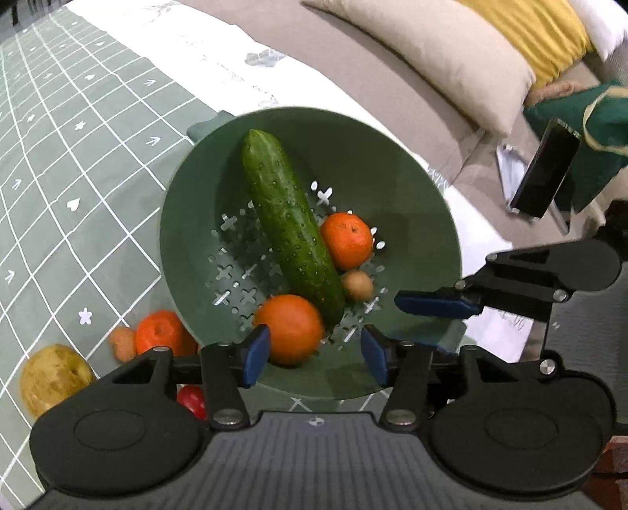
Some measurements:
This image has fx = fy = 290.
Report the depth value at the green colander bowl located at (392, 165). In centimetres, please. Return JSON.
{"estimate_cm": 21.8}
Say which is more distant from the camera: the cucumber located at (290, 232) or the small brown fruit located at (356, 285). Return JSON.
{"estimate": "small brown fruit"}
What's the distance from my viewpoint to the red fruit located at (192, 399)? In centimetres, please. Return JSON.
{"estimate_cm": 16.3}
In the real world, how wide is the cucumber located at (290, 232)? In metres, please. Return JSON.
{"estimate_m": 0.035}
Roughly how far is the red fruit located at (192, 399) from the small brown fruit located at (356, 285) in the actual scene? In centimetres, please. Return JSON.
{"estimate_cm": 14.5}
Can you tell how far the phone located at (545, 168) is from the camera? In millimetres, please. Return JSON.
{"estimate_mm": 300}
